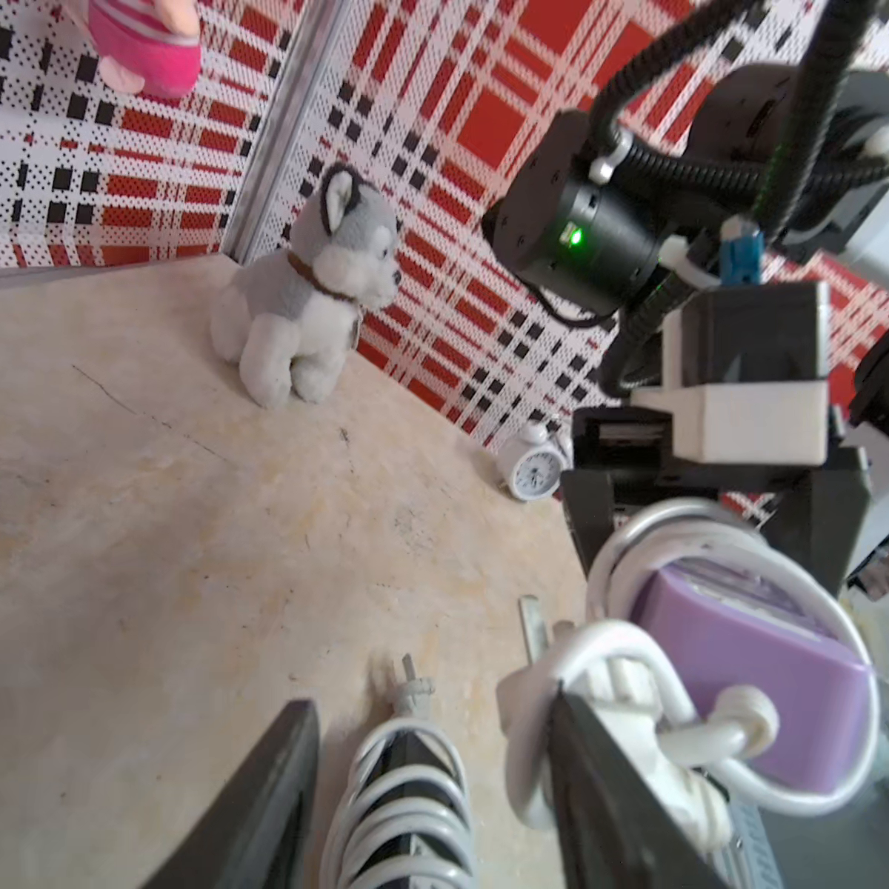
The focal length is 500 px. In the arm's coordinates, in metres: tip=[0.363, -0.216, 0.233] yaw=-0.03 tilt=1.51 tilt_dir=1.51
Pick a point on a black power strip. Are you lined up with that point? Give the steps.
Black power strip: at (405, 801)
Spot straight below the gripper: below the picture
Gap right in the picture ≈ 0.081 m
Gap up in the picture ≈ 0.075 m
Picture right, in the arm's axes = (cos(yaw), sin(yaw)) = (cos(-0.03), sin(-0.03)) = (1.000, -0.030)
Picture up, in the arm's axes = (-sin(yaw), cos(yaw)) = (0.030, 1.000)
Move = gap right × picture right + gap up × picture up = 0.081 × (1.000, -0.030) + 0.075 × (0.030, 1.000) = (0.083, 0.073) m
New position = tip + move = (0.363, -0.216) + (0.083, 0.073) = (0.446, -0.143) m
Length of the move = √(0.083² + 0.073²) = 0.111 m
Lined up (within 0.02 m)? 0.111 ≥ 0.02, so no
